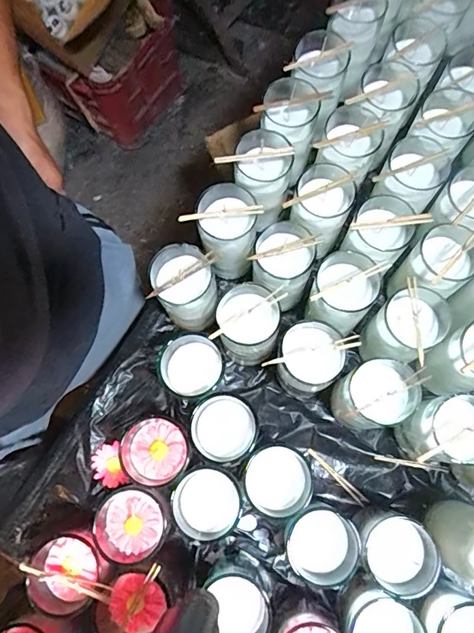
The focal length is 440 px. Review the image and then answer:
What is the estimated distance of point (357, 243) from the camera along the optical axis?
0.498 metres

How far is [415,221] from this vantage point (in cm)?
46.7

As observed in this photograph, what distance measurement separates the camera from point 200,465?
441mm

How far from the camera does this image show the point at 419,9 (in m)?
0.542

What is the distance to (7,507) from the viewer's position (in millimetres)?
535

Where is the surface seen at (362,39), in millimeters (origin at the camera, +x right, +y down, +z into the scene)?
(161, -355, 564)

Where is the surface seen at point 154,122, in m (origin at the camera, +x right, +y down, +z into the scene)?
(-0.281, -0.658, 1.510)

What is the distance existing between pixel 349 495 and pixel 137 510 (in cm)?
24.4

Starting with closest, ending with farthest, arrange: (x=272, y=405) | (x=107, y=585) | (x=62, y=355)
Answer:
1. (x=107, y=585)
2. (x=62, y=355)
3. (x=272, y=405)

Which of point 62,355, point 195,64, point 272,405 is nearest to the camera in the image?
point 62,355

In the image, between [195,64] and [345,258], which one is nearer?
[345,258]

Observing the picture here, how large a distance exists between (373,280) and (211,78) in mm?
1313

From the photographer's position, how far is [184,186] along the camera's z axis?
140.3cm

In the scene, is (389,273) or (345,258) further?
(389,273)

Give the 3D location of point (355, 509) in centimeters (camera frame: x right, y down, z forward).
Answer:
(13.9, 22.7, 50.6)

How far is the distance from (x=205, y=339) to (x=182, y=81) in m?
1.251

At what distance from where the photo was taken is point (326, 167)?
49.4 cm

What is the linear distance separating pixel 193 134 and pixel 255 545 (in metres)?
1.265

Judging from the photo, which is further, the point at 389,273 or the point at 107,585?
the point at 389,273

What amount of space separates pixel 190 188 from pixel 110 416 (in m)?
1.006

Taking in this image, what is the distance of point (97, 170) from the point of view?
1.431 meters

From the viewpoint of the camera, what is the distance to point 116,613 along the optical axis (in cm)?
42.2

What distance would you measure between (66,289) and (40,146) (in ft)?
0.546
